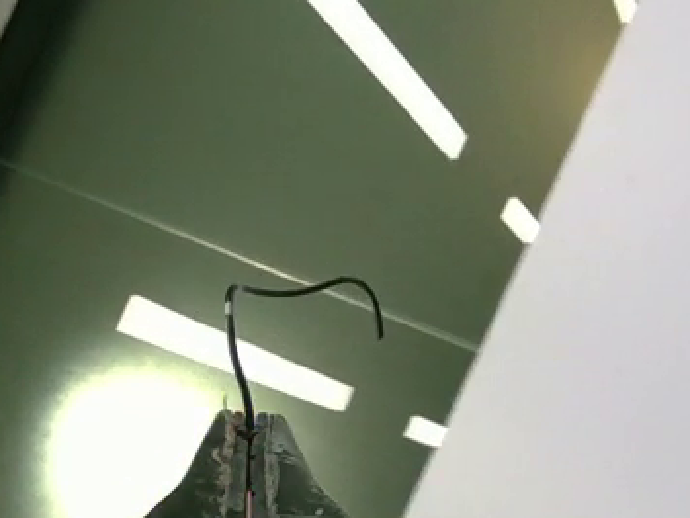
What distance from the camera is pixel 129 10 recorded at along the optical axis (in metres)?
1.288

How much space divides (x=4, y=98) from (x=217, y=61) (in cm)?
38.7

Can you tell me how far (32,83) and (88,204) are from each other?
0.824 feet

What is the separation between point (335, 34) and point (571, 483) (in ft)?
2.348

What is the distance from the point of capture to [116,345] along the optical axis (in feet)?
3.778

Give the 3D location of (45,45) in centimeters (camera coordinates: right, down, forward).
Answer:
(-47.7, -33.9, 132.8)

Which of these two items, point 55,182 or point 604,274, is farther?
point 55,182

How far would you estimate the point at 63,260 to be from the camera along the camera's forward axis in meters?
1.215

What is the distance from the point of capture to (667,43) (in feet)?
2.384

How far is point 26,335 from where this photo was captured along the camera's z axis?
1.204 metres

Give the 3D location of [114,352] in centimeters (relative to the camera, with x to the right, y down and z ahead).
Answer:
(-32.3, 13.1, 114.9)

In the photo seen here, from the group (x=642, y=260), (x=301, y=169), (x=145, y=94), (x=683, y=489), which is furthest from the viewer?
(x=145, y=94)

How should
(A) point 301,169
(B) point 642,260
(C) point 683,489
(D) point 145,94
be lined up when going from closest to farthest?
(C) point 683,489 → (B) point 642,260 → (A) point 301,169 → (D) point 145,94

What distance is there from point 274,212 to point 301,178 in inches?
2.22

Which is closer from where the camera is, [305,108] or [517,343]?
[517,343]

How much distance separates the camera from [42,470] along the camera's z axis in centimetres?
114.5

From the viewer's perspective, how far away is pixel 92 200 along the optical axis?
1.225 m

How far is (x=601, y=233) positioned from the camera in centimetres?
70.6

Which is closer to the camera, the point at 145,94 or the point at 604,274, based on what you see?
the point at 604,274

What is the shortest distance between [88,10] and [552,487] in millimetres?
1029

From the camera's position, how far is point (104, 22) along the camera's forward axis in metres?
1.298

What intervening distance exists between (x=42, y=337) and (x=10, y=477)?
209 millimetres

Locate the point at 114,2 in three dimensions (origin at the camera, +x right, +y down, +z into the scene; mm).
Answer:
(-358, -393, 1303)
